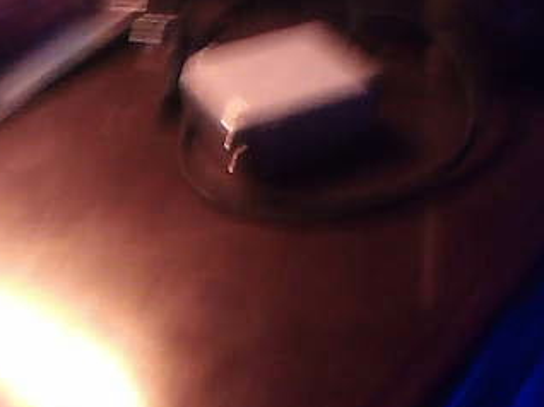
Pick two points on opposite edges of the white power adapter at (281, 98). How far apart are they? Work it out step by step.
True size ≈ 9.1 cm
Endpoints: (197, 119), (374, 77)
Size in the image = √((374 − 197)² + (119 − 77)²) = 182 px
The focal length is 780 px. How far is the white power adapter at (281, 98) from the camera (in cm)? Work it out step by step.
Depth = focal length × true size ÷ size in the image = 780 × 9.1 ÷ 182 = 39.0 cm
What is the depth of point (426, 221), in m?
0.339
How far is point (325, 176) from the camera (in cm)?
37.1
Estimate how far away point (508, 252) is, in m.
0.319
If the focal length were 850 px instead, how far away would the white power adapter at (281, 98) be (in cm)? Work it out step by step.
Depth = focal length × true size ÷ size in the image = 850 × 9.1 ÷ 182 = 42.5 cm
